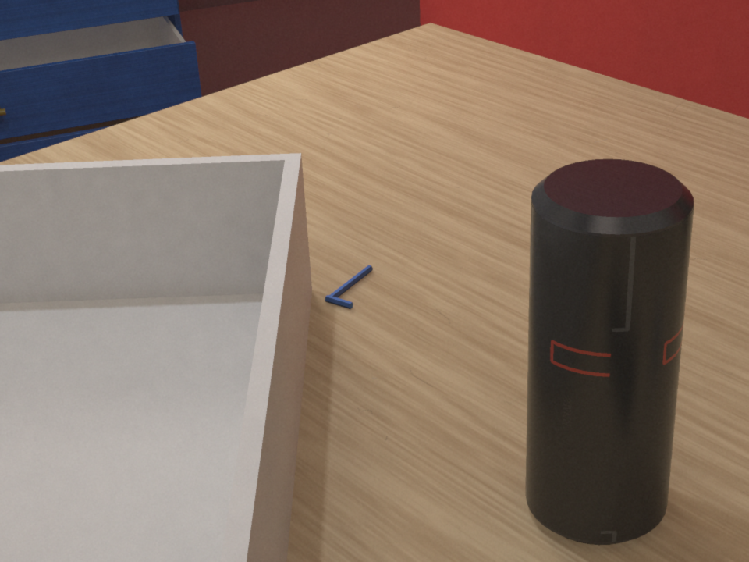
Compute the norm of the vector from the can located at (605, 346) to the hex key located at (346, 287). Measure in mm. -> Roughly 235 millimetres.
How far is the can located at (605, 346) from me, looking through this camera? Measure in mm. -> It's about 413 millimetres away.
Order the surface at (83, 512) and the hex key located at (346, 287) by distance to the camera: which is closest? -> The nearer one is the surface at (83, 512).
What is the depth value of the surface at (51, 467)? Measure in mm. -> 509 millimetres from the camera.
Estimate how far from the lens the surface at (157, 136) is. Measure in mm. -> The surface at (157, 136) sits about 818 millimetres away.
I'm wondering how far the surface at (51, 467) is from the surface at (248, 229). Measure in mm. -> Straight line: 158 millimetres.
